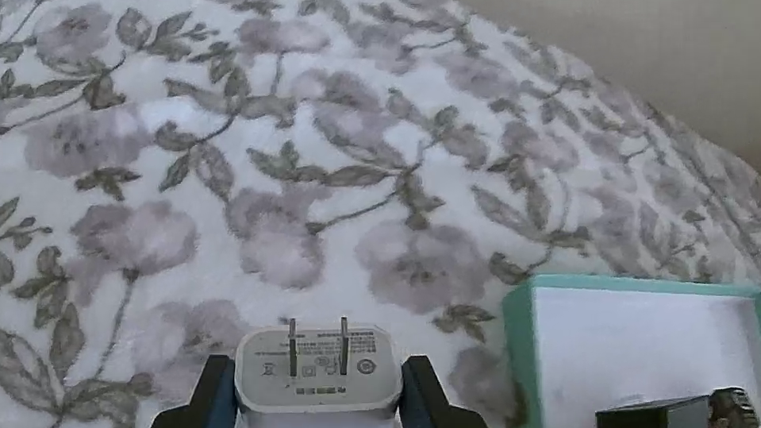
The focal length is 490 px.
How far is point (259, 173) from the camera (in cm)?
27.1
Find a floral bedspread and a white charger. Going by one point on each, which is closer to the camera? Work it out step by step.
Floral bedspread: at (18, 167), depth ≈ 23.9 cm
White charger: at (317, 392), depth ≈ 10.0 cm
Comparison: 10.0 < 23.9
Closer to the camera: white charger
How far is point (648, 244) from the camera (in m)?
0.313
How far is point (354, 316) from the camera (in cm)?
24.3
